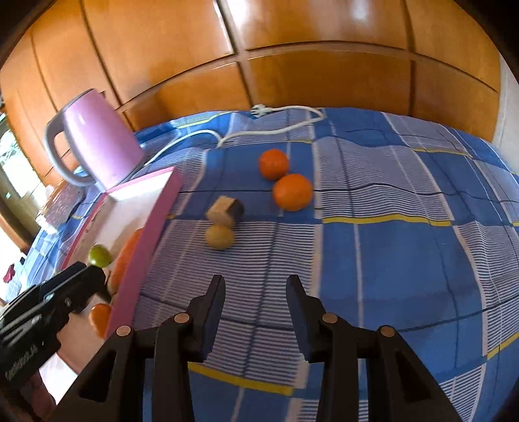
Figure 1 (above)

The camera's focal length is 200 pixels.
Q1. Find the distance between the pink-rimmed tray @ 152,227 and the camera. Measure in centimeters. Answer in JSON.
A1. {"value_cm": 21.0}

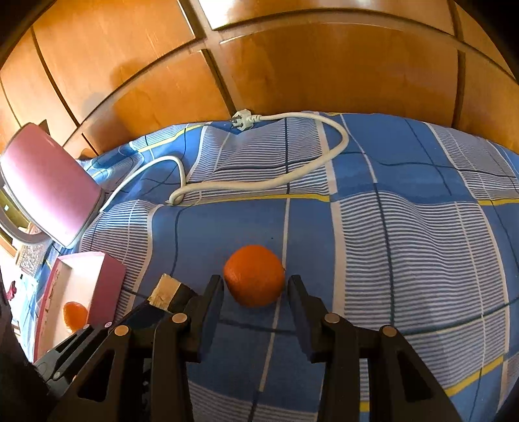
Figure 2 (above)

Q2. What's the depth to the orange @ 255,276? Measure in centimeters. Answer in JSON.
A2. {"value_cm": 10.8}

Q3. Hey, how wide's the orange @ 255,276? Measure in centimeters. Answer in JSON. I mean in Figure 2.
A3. {"value_cm": 3.5}

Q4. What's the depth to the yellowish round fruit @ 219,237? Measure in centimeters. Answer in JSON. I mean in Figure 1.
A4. {"value_cm": 18.6}

